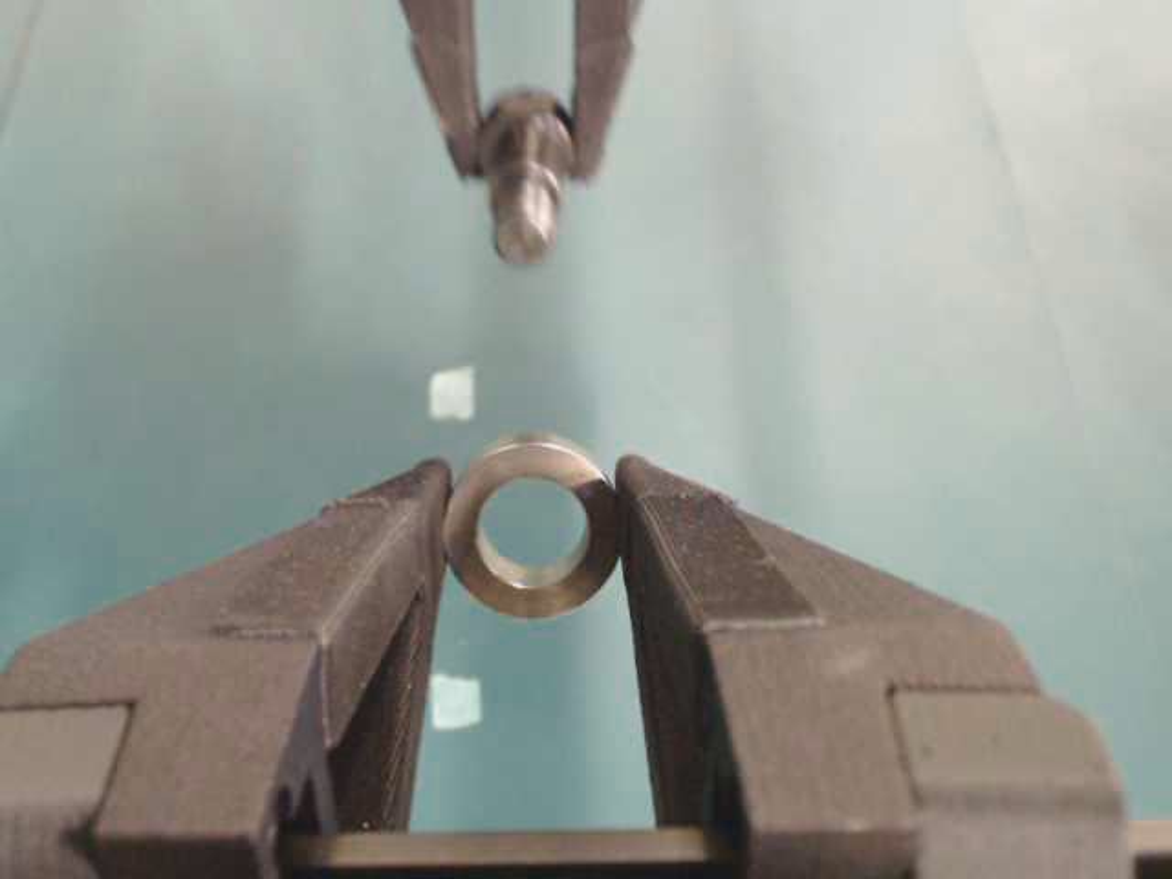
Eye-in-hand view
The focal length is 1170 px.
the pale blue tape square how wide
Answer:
Just about 0.5 inches.
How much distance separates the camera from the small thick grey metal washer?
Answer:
Around 11.4 inches.
